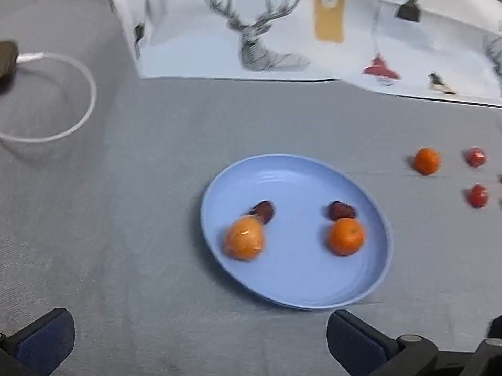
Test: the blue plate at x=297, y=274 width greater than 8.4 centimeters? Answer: yes
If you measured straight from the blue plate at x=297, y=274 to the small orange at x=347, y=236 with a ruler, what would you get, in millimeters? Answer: around 64 millimeters
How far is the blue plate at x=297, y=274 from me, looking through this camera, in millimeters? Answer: around 359 millimeters
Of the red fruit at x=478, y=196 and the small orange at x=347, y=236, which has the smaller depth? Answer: the small orange
